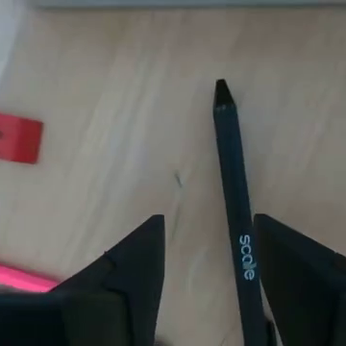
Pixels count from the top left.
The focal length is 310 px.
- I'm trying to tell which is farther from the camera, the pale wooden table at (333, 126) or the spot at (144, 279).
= pale wooden table at (333, 126)
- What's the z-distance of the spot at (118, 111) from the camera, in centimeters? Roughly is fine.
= 14
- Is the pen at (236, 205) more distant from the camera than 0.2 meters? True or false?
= False.
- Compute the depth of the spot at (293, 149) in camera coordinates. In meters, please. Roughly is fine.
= 0.13
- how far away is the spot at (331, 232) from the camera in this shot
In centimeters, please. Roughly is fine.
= 13
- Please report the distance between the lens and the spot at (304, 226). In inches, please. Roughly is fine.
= 5
